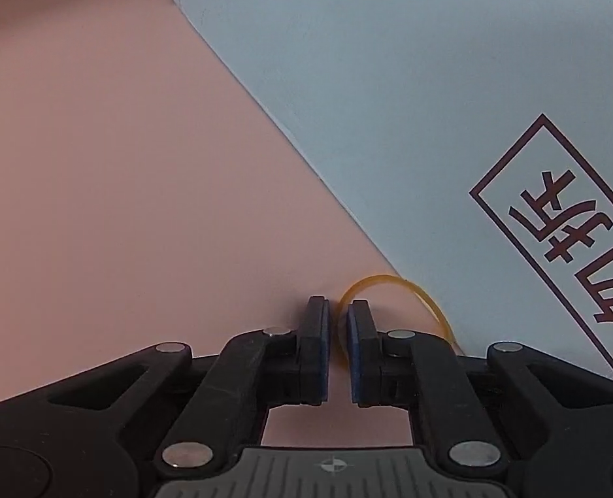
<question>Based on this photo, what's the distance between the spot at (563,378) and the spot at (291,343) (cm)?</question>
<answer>6.1 centimeters</answer>
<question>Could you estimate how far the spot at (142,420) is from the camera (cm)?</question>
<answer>6.9 centimeters</answer>
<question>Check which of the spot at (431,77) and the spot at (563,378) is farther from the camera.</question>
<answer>The spot at (431,77)</answer>
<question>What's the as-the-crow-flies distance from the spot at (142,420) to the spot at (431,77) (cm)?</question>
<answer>11.3 centimeters</answer>
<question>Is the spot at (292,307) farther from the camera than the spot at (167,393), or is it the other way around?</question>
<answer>The spot at (292,307)</answer>
